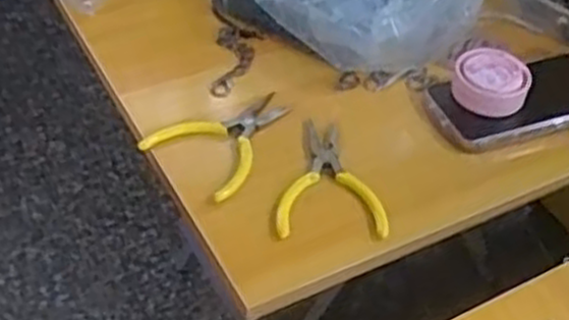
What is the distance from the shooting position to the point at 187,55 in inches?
26.22

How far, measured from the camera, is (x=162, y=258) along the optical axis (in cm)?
112.4

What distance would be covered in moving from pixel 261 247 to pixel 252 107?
13.3cm

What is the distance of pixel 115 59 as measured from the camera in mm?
652

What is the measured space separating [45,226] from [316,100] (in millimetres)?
646

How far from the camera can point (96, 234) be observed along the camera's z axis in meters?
1.15

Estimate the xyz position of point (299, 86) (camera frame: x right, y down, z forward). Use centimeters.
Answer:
(1.3, -5.9, 64.6)

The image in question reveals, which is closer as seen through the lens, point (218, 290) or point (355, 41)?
point (355, 41)

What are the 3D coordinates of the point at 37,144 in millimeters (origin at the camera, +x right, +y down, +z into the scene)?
(-376, -24, 1266)

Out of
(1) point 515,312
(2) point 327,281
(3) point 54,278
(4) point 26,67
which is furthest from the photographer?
(4) point 26,67

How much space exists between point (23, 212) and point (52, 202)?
0.04 metres

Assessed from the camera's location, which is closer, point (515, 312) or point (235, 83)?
point (515, 312)

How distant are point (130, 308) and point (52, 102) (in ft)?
1.38

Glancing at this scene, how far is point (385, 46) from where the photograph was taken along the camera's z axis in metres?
0.63

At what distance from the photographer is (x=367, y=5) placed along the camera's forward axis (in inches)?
24.09

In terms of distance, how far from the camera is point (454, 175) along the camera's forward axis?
0.59 m

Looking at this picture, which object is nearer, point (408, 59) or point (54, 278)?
point (408, 59)

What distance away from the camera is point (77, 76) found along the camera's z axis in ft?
4.50

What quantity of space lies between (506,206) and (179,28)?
1.010 feet

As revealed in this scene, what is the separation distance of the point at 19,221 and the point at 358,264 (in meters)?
0.76

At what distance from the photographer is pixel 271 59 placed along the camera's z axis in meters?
0.66

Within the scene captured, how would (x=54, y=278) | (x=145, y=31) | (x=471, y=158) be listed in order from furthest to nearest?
(x=54, y=278) > (x=145, y=31) > (x=471, y=158)

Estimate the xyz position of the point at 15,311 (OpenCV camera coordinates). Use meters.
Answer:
(-0.342, 0.194, 1.055)
